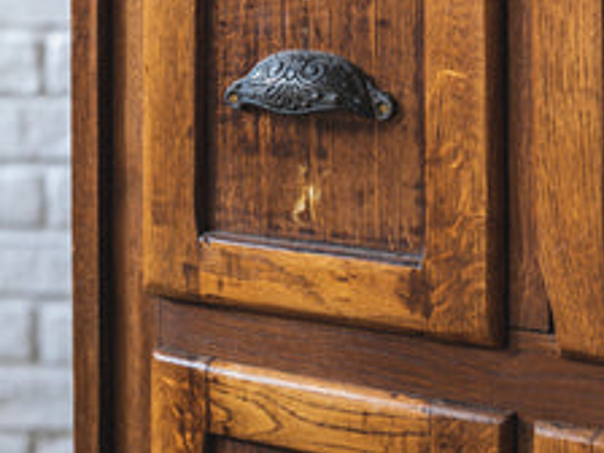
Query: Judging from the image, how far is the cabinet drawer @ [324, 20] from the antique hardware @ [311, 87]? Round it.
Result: 0.04 m
